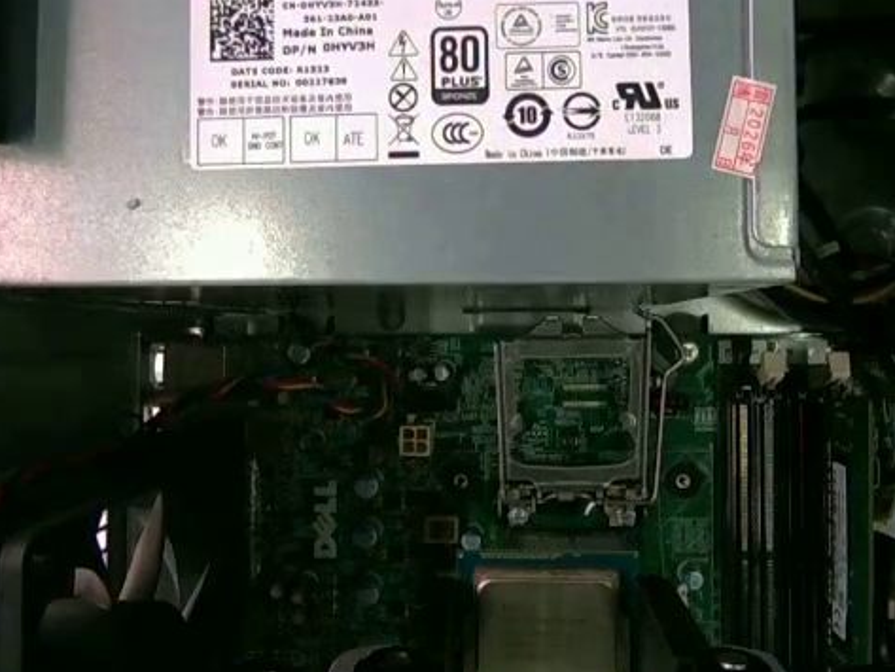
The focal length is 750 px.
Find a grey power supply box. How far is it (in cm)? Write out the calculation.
Pixel: (394, 226)
Edge pixels: (38, 67), (793, 67)
Span in pixels = 793 - 38 = 755 px
Actual span ≈ 11.8 cm
Depth = focal length · actual span / span in pixels = 750 · 11.8 / 755 = 11.7 cm
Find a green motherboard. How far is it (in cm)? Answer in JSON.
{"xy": [354, 472], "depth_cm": 25.5}
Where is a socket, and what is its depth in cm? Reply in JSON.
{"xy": [566, 409], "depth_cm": 25.5}
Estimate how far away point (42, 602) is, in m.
0.119
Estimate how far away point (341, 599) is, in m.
0.254
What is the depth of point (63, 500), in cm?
13.4
